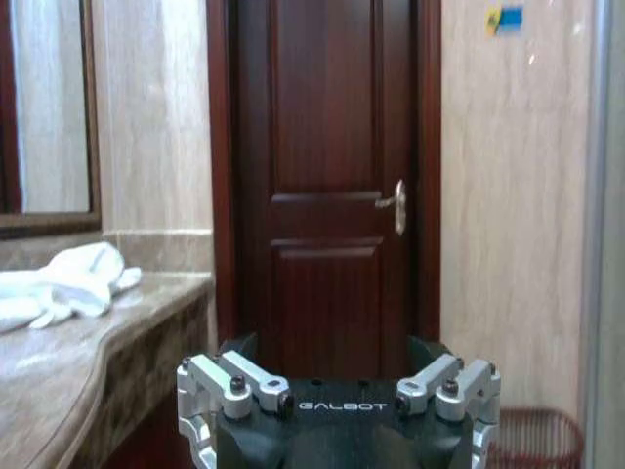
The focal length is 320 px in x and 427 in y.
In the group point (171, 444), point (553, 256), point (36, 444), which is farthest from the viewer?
point (553, 256)

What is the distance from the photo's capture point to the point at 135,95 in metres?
1.19

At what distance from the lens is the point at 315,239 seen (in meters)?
1.27

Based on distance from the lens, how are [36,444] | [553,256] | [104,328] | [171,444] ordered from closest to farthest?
[36,444]
[104,328]
[171,444]
[553,256]

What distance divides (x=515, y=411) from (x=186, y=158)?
1389 mm

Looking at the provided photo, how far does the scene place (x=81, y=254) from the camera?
2.764ft

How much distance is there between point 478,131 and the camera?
3.708 ft

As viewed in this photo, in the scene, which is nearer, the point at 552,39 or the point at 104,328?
the point at 104,328

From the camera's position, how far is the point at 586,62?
3.617 ft

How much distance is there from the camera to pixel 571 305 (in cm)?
113.0

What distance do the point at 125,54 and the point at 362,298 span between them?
1.14 metres

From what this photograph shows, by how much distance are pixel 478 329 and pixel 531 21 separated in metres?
0.83

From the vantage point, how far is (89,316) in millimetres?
743

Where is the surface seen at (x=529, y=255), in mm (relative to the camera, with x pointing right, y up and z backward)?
(755, -51, -1134)

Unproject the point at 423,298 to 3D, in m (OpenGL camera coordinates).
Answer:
(0.382, -0.167, -1.153)

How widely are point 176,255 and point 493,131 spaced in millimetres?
1192

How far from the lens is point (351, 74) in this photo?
4.053ft

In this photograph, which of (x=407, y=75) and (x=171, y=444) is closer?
(x=171, y=444)

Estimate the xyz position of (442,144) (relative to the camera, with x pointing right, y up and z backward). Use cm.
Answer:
(44.6, 24.7, -113.9)

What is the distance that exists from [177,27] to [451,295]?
1.25m

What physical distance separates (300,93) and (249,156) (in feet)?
0.89

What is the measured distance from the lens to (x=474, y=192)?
113.8 cm

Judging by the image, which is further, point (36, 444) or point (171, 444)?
point (171, 444)
